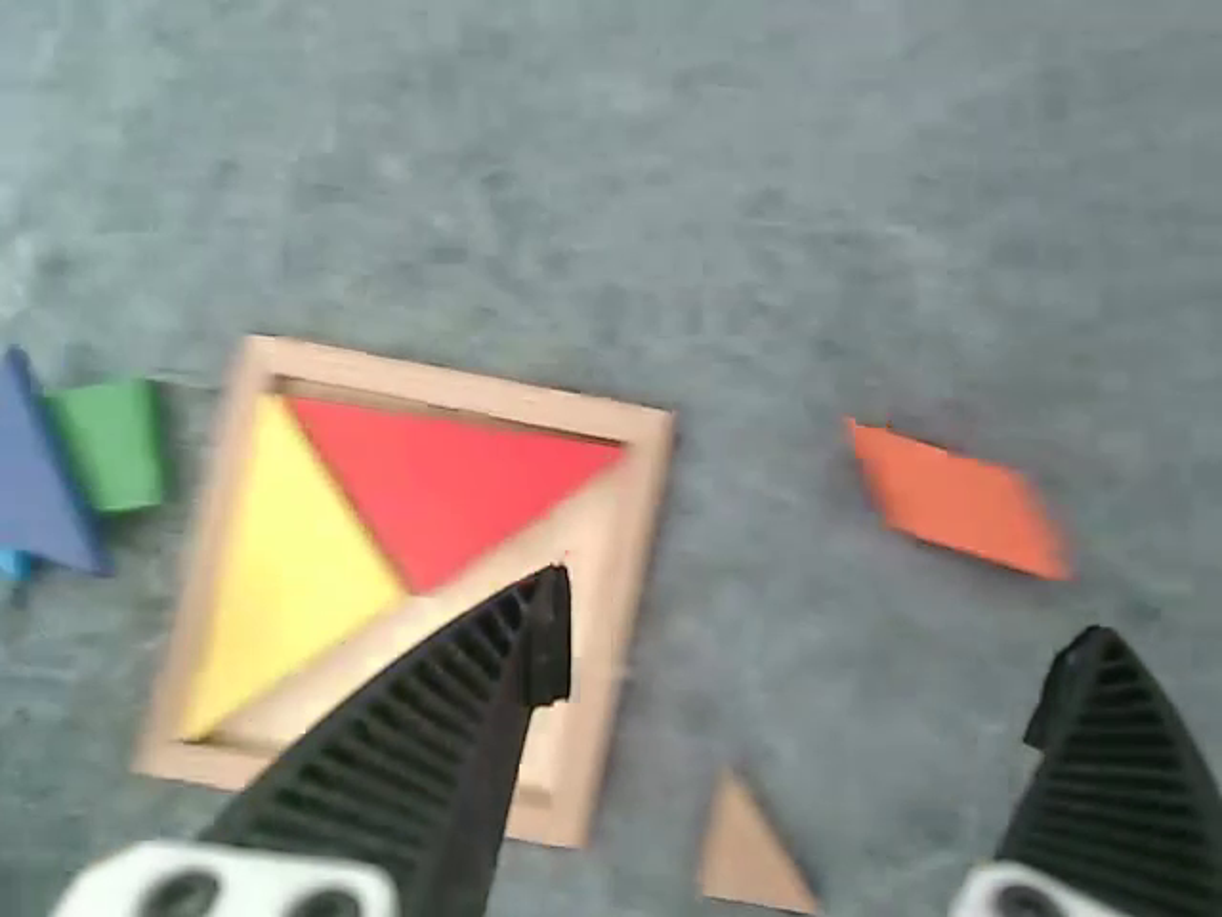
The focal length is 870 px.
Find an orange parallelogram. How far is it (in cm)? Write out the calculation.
Location: (955, 501)
Edges: (860, 469), (1066, 539)
Size in the image = √((1066 − 860)² + (539 − 469)²) = 218 px
Actual size ≈ 6.2 cm
Distance = focal length × actual size ÷ size in the image = 870 × 6.2 ÷ 218 = 24.7 cm
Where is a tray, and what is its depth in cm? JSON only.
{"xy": [640, 554], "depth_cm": 24.8}
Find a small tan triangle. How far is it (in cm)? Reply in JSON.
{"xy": [745, 849], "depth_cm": 24.3}
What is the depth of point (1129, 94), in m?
0.259
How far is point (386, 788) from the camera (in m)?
0.087
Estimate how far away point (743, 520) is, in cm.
25.3
